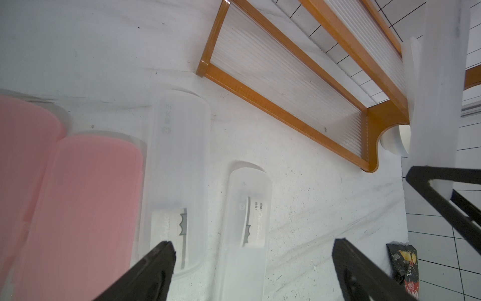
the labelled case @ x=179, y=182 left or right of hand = left
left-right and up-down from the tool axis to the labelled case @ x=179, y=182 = left 8.9 centimeters, down 4.7 centimeters
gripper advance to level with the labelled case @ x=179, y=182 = 11.9 centimeters
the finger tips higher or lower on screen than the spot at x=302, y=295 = higher
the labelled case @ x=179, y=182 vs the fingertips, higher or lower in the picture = higher
